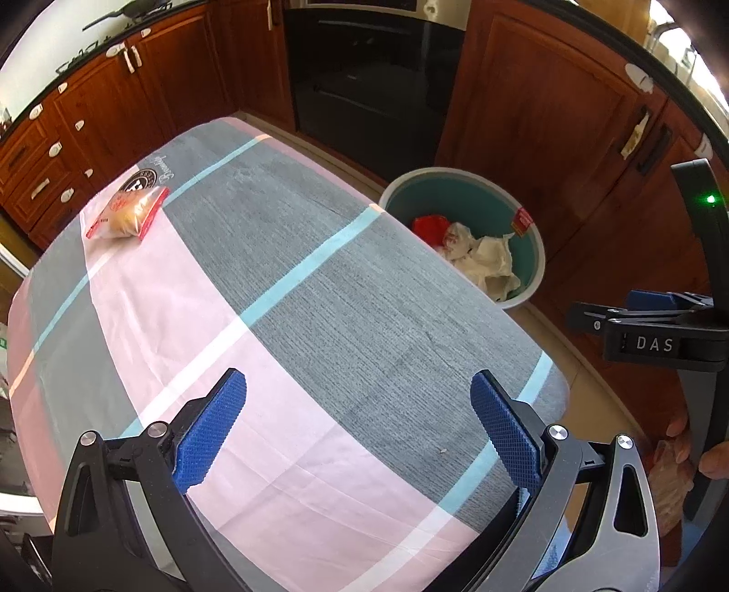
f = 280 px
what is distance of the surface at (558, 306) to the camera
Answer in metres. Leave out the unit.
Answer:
0.591
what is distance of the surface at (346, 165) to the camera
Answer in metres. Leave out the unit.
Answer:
0.937
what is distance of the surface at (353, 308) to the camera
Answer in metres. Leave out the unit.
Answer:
0.213
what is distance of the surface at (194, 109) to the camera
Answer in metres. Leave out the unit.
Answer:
0.918
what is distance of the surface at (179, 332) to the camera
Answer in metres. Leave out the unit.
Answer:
0.199
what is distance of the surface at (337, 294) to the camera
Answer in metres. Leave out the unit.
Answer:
0.218
